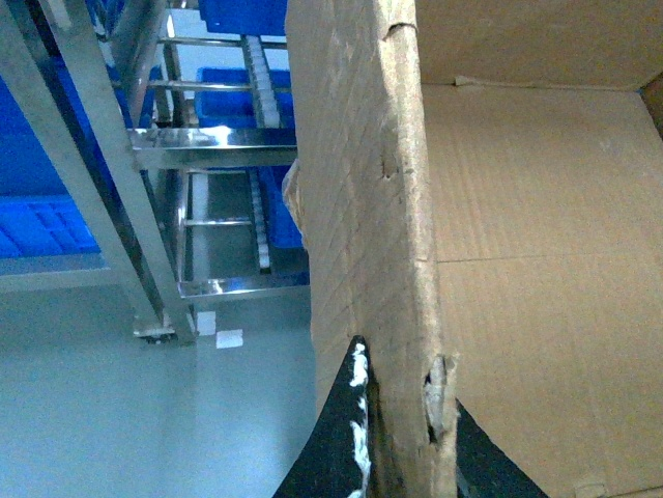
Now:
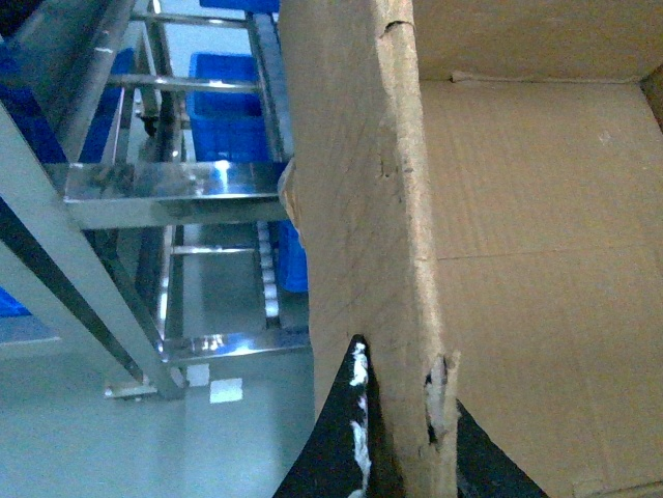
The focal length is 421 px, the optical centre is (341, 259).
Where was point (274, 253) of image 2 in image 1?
[266, 222]
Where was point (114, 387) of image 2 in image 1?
[141, 328]
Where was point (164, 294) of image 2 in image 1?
[179, 255]
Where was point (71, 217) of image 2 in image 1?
[136, 160]
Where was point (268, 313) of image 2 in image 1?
[262, 265]
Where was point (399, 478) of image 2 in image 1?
on the gripper
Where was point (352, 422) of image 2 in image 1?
on the gripper
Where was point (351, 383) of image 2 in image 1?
on the gripper
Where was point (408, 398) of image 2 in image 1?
on the gripper
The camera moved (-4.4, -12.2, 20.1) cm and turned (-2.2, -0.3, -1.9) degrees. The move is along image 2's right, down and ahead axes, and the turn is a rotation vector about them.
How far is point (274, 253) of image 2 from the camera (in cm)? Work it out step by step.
Same point in image 1: (266, 222)
Lens distortion: small
Corrected for the turn = (266, 222) rotated by (2.2, 0.3, 1.9) degrees = (269, 203)
Disparity in y = 203 − 253 = -50 px
Pixels from centre = 203 − 259 = -56 px
Depth = (focal length × move down − pixels from centre × move ahead) / disparity = (421 × (-12.2) − (-56) × 20.1) / (-50) = (-5136.2 − (-1125.6)) / (-50) = -4010.6 / (-50) = 80.2 cm
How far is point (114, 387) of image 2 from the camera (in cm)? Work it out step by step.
Same point in image 1: (141, 328)
Lens distortion: small
Corrected for the turn = (141, 328) rotated by (2.2, 0.3, 1.9) degrees = (143, 305)
Disparity in y = 305 − 387 = -82 px
Pixels from centre = 305 − 259 = 46 px
Depth = (focal length × move down − pixels from centre × move ahead) / disparity = (421 × (-12.2) − 46 × 20.1) / (-82) = (-5136.2 − 924.6) / (-82) = -6060.8 / (-82) = 73.9 cm
